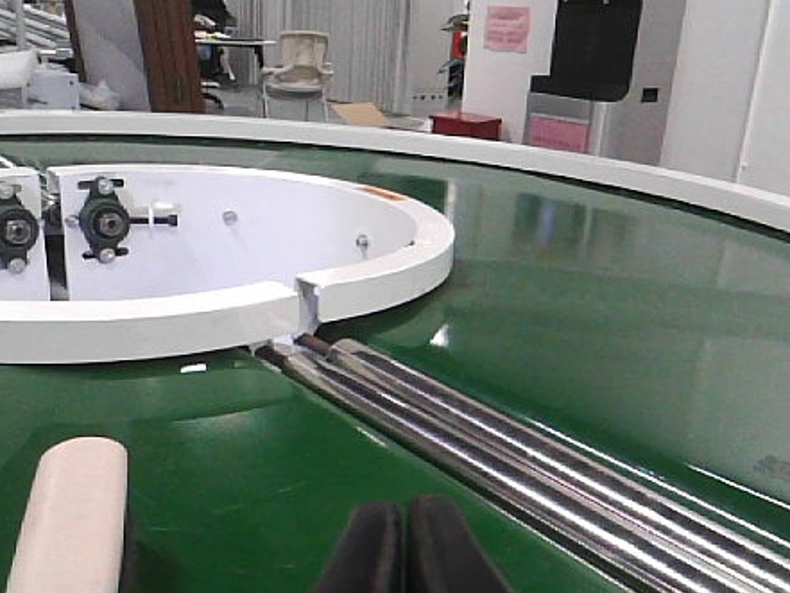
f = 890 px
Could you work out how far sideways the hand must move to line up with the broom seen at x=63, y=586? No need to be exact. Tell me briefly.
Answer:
That's 11 centimeters to the left.
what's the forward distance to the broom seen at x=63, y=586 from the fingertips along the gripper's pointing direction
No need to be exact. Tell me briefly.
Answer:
Still 15 centimeters.
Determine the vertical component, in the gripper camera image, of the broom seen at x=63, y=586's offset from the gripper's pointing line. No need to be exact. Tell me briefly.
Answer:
About 11 centimeters down.
